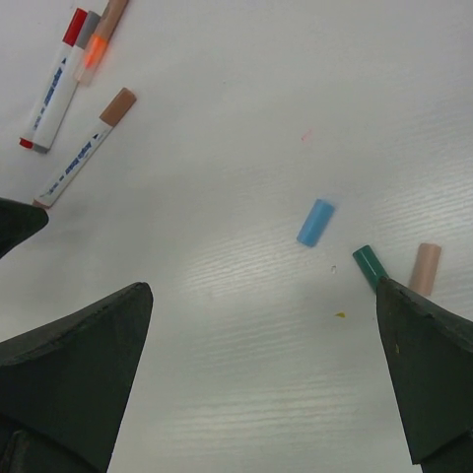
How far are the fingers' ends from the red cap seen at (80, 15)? 29.9 cm
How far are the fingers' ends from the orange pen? 27.0 cm
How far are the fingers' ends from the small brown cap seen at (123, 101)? 22.5 cm
